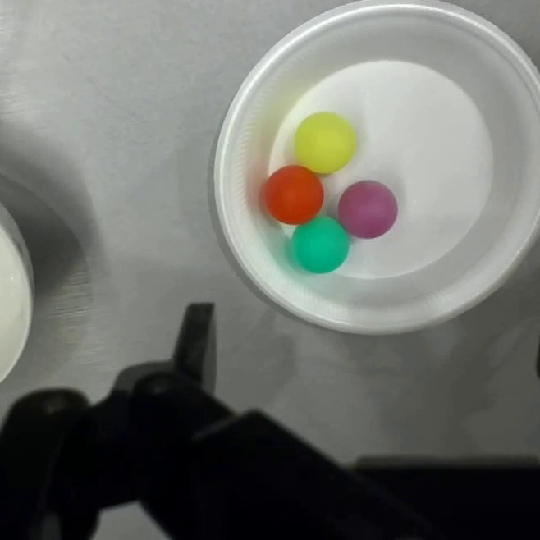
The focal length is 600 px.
Query: Quick check: width of the orange-red ball at pixel (290, 194)?
Options: 4 cm | 2 cm
Result: 4 cm
Query: What's the yellow ball at pixel (323, 143)'s width? Answer in cm.
Result: 4 cm
Query: What does the green ball at pixel (319, 241) measure across?
Options: 15 cm | 2 cm | 8 cm | 4 cm
Result: 4 cm
Query: Do you know how wide the white bowl at pixel (400, 62) is?
Options: 22 cm | 47 cm
Result: 22 cm
Query: What distance separates the yellow ball at pixel (323, 143) from the orange-red ball at pixel (290, 194)?
Options: 4 cm | 2 cm
Result: 4 cm
